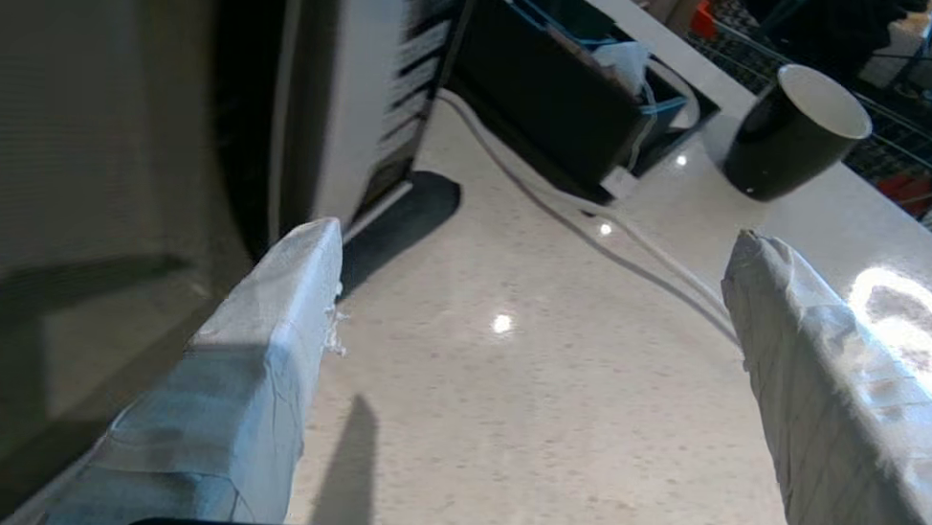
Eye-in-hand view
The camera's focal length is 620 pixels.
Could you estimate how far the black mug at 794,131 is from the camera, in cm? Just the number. 52.7
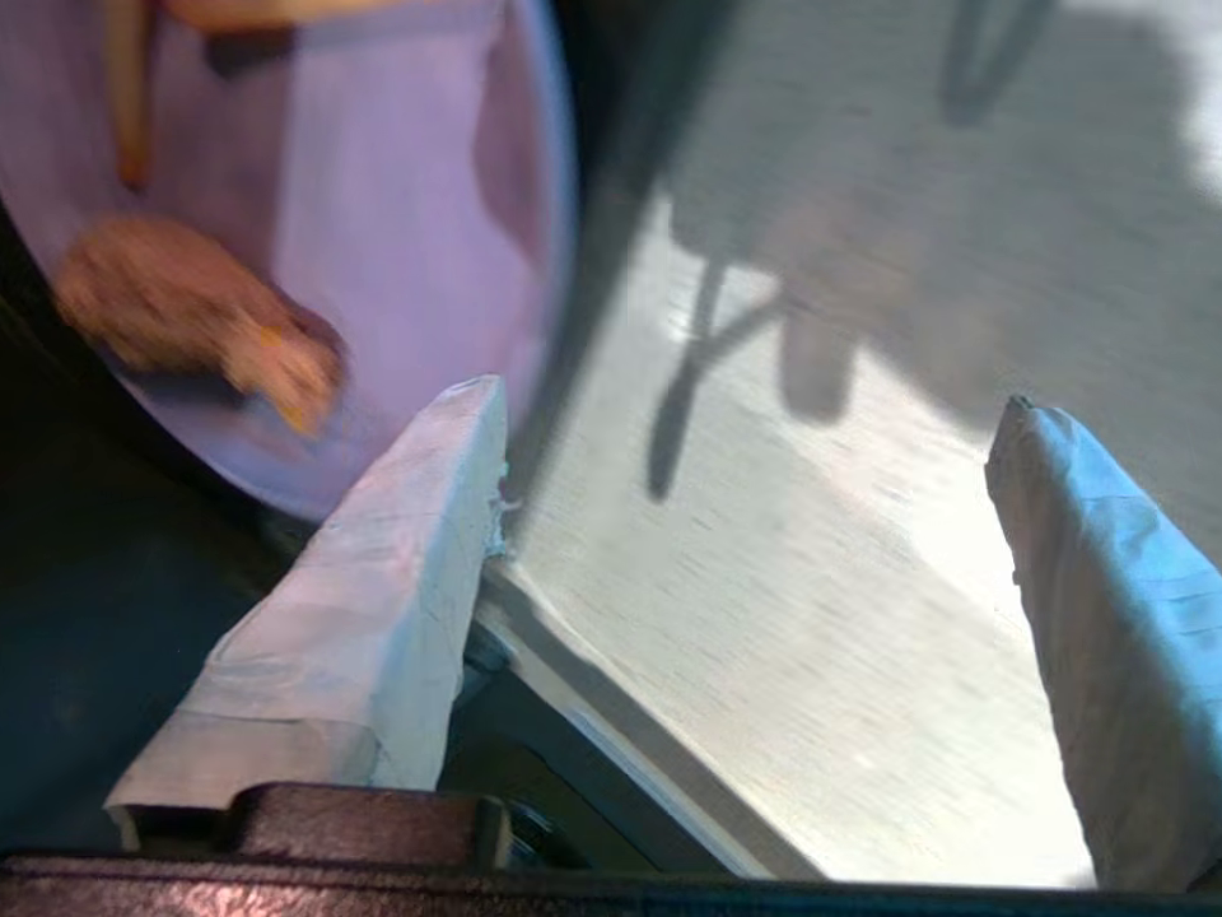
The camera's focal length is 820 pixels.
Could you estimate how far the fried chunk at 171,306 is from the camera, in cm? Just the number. 22.0
